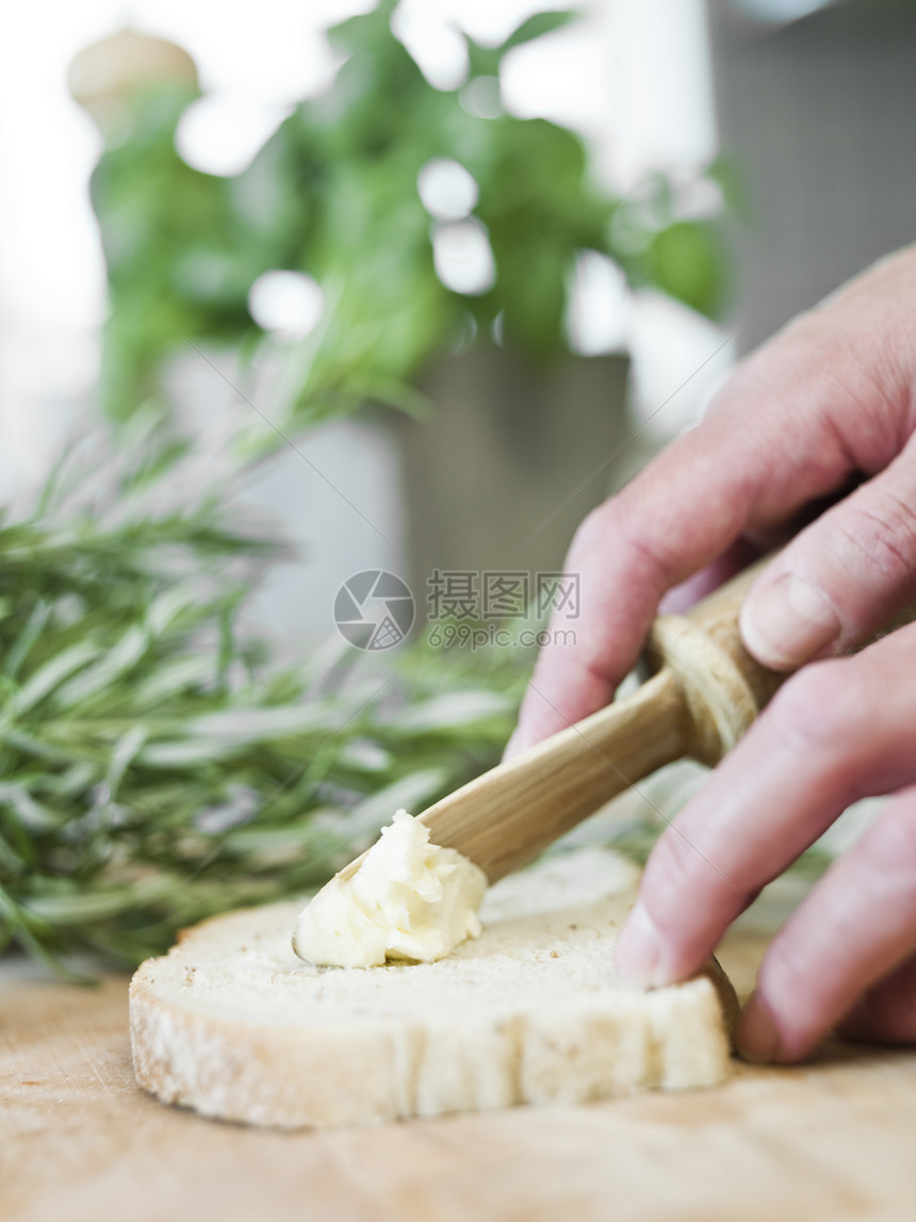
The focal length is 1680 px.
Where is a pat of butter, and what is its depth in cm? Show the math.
Location: (393, 903)
Opposite edges: (293, 947), (476, 866)
Size in the image = √((476 − 293)² + (947 − 866)²) = 200 px
Real size ≈ 3.5 cm
Distance = focal length × real size ÷ size in the image = 1680 × 3.5 ÷ 200 = 29.4 cm
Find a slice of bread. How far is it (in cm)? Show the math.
Location: (424, 1015)
Opposite edges: (131, 1030), (732, 991)
Size in the image = √((732 − 131)² + (1030 − 991)²) = 602 px
Real size ≈ 9.6 cm
Distance = focal length × real size ÷ size in the image = 1680 × 9.6 ÷ 602 = 26.8 cm
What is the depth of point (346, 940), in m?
0.293
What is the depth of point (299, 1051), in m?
0.260
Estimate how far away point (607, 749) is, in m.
0.310
